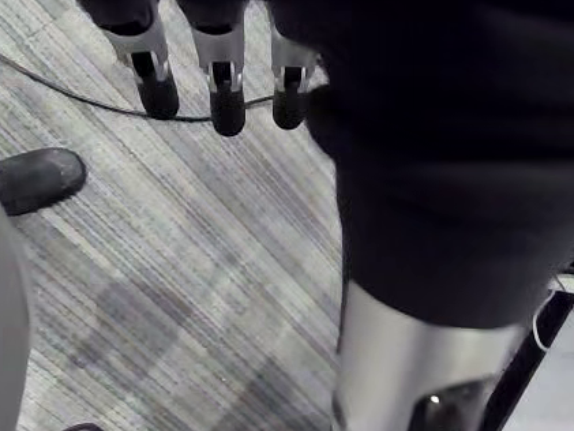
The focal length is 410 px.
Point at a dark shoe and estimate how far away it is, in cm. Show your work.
Position in the image: (33, 180)
Edges: (29, 152), (47, 205)
Span in pixels = √((47 - 29)² + (205 - 152)²) = 56 px
Real span ≈ 7.1 cm
Distance = focal length · real span / span in pixels = 410 · 7.1 / 56 = 52.0 cm
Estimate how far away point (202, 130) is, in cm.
63.1
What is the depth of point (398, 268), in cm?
7.0
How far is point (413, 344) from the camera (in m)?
0.077
